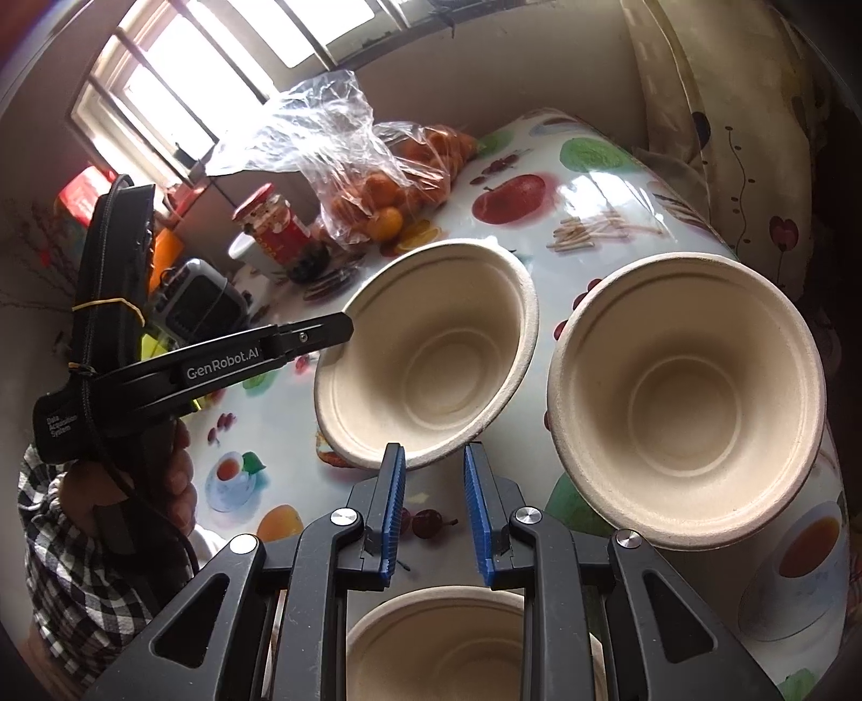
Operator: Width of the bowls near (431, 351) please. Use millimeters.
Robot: approximately 130mm
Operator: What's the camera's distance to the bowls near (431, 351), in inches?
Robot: approximately 8.3in
